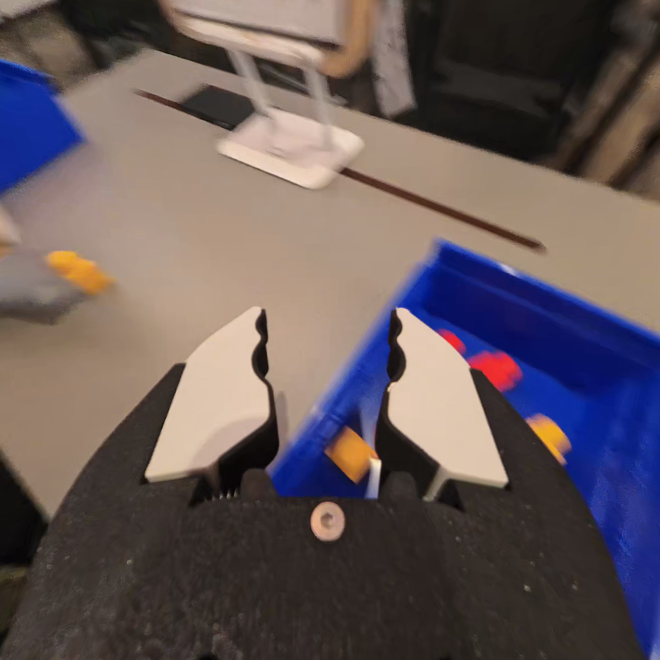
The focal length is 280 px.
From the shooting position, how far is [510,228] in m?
0.401

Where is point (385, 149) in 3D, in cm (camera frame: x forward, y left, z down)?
(50.1, -10.1, -32.7)

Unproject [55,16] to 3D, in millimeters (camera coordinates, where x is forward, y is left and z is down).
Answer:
(3176, 3144, -3598)

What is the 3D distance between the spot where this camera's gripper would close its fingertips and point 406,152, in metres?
0.484

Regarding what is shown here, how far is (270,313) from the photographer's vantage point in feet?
1.185

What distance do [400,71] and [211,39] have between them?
1451 mm

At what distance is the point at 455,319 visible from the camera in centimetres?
32.6

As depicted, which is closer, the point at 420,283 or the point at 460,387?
the point at 460,387

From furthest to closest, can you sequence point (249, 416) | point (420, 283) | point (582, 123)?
point (582, 123), point (420, 283), point (249, 416)

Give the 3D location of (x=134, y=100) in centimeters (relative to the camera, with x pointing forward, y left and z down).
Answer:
(63.3, 44.8, -52.5)

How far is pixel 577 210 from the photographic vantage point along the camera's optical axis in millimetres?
409

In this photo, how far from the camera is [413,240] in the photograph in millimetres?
402

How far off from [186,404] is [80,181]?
2.211ft

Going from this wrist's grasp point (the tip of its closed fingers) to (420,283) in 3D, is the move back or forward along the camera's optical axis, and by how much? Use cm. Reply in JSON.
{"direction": "forward", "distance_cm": 12.6}

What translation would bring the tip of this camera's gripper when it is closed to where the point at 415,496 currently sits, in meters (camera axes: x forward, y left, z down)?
(-0.087, -0.017, 0.043)

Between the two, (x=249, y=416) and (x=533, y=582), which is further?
(x=249, y=416)

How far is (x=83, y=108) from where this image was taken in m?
0.630

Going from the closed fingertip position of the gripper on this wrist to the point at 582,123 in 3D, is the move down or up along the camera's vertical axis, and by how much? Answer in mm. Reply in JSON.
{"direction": "up", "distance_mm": 1232}

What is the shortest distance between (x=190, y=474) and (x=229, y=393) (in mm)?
23

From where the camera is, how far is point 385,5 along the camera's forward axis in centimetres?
128.1

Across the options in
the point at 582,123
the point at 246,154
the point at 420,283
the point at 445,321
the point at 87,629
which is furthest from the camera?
the point at 582,123

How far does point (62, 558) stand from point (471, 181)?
562mm

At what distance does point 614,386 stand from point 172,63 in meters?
1.093

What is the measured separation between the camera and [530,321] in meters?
0.267

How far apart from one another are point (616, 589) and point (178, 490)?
79mm

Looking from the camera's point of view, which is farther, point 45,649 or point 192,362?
point 192,362

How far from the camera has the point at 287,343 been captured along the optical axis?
0.341 m
